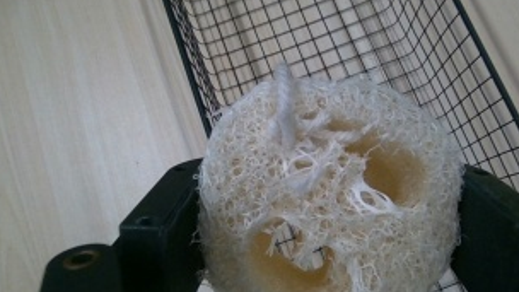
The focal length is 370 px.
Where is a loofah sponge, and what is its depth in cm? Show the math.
Position in the image: (330, 181)
Endpoints: (200, 190), (456, 234)
Size in the image = √((456 − 200)² + (234 − 190)²) = 260 px
Actual size ≈ 5.7 cm
Distance from the camera = focal length × actual size / size in the image = 370 × 5.7 / 260 = 8.1 cm
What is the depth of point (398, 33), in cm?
27.7
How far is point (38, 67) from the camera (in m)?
0.286
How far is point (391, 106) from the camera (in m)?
0.081
